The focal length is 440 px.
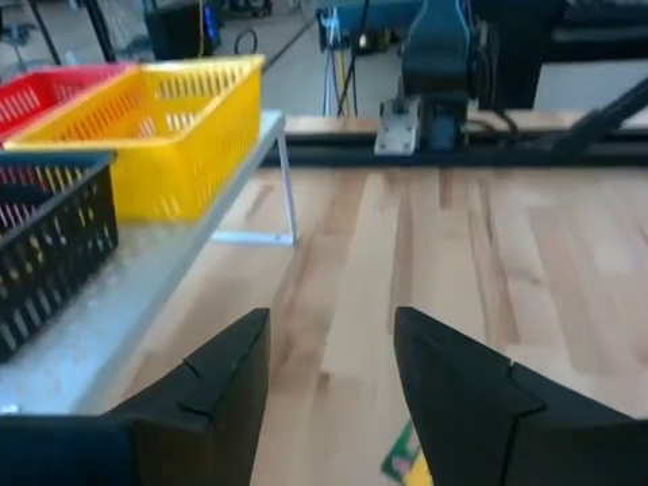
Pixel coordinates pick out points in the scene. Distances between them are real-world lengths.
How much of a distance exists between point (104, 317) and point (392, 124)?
0.51 m

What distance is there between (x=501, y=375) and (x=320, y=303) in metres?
0.31

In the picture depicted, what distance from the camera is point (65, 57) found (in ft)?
13.32

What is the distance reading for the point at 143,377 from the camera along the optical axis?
330 mm

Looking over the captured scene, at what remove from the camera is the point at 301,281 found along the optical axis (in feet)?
1.33

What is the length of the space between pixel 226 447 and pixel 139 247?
0.637ft

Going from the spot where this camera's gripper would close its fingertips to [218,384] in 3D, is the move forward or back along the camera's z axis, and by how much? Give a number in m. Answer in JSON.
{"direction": "back", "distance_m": 0.045}

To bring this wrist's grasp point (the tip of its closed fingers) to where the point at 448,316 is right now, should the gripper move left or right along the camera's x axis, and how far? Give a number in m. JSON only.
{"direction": "right", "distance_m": 0.097}

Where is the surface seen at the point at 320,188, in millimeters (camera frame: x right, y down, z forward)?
(-5, -67, 541)

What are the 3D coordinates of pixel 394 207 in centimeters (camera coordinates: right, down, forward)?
(7.8, -4.0, 49.3)

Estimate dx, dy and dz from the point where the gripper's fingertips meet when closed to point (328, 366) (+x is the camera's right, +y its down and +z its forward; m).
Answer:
(0.000, 0.072, 0.216)

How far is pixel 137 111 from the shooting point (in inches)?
13.12

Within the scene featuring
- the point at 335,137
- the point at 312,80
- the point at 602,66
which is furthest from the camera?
the point at 312,80

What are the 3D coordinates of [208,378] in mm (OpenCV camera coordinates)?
(-18, 21, 67)

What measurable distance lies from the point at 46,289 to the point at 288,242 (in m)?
0.29

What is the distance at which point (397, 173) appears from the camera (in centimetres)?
55.1

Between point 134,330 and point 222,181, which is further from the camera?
point 222,181

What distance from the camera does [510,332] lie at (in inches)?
13.37

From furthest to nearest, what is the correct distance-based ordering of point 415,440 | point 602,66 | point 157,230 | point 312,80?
point 312,80 → point 602,66 → point 415,440 → point 157,230

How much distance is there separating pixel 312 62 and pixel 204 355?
418.5 centimetres

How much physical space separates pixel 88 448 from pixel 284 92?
353.0 centimetres

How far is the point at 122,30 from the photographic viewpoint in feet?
13.69

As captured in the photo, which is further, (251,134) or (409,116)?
(409,116)

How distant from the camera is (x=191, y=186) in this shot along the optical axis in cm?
23.3

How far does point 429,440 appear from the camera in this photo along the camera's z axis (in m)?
0.09

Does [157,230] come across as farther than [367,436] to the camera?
No

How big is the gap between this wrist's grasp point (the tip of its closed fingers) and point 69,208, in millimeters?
141
